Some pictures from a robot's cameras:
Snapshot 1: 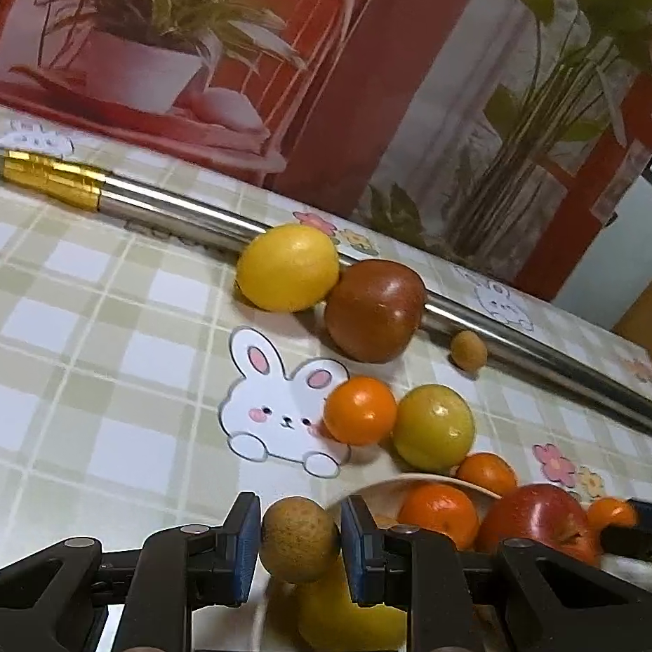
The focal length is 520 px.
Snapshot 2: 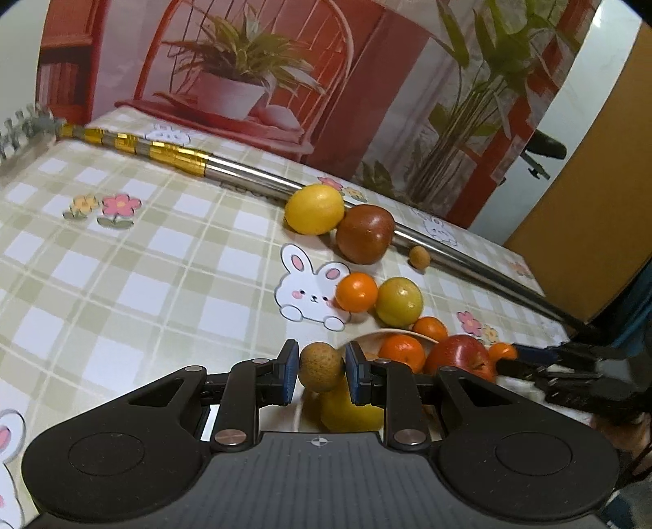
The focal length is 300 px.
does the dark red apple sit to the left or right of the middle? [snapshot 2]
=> Right.
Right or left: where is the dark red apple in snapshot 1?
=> Right.
